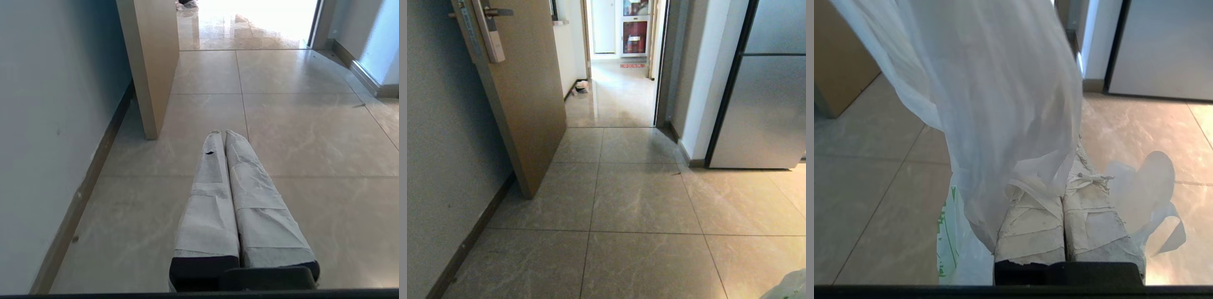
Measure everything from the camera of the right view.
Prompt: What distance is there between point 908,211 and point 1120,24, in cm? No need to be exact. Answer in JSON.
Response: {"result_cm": 108}

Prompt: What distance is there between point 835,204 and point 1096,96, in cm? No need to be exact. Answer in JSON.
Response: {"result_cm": 116}

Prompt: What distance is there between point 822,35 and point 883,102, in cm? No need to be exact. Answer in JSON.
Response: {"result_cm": 34}

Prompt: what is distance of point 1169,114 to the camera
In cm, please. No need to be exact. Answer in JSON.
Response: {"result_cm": 121}

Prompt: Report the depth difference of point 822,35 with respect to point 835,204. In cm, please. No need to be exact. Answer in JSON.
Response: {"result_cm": 21}

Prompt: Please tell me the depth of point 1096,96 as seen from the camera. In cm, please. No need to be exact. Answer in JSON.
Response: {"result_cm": 132}

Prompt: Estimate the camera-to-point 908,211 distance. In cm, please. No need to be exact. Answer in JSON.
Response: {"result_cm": 86}

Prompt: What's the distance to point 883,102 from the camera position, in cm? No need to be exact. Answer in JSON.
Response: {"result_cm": 131}

